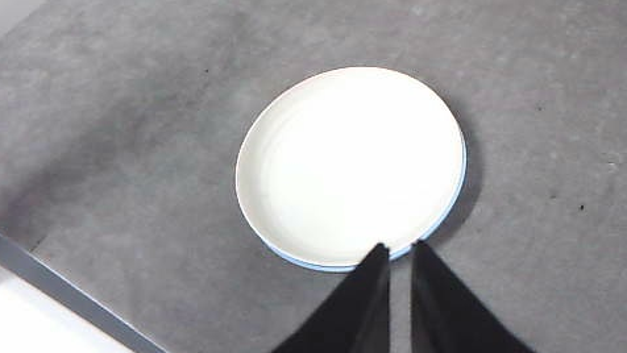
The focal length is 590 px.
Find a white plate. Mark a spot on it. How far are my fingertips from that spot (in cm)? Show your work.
Where the fingertips would meet: pixel (402, 261), depth ~ 12.3 cm
White plate: pixel (351, 163), depth ~ 54.1 cm
Ahead = object depth - fingertip depth = 54.1 - 12.3 = 41.8 cm
Right of the fingertips ~ -4.4 cm
Down from the fingertips ~ 1.1 cm
Total distance = sqrt(ahead**2 + right**2 + down**2) = sqrt(41.8**2 + (-4.4)**2 + 1.1**2) = 42.0 cm
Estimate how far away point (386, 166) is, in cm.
53.2
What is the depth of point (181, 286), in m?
0.509
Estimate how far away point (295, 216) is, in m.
0.519
